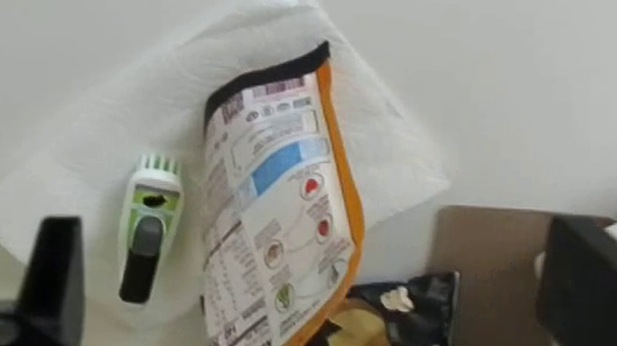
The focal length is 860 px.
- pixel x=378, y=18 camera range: 19.6 inches
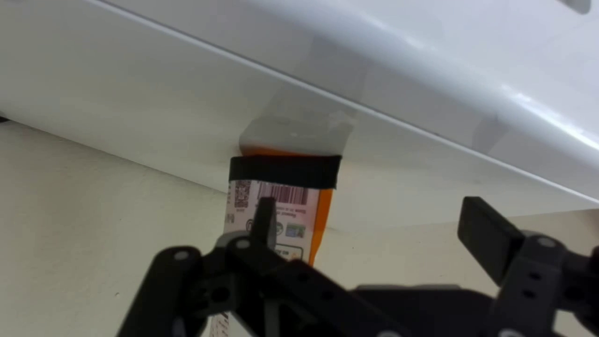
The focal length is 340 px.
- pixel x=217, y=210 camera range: 17.3 inches
